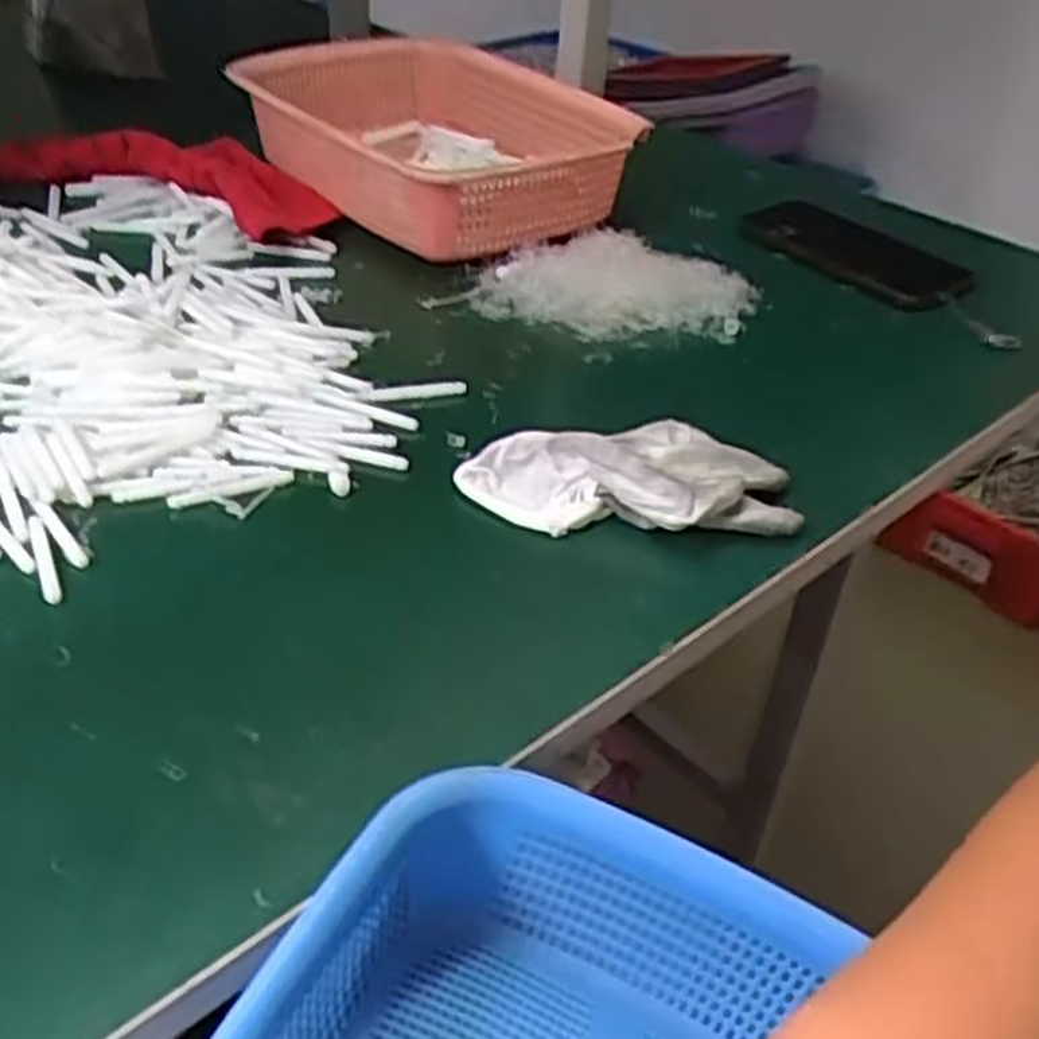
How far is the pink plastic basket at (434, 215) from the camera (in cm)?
78.2
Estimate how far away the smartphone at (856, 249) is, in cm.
74.0
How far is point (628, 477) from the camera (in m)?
0.469
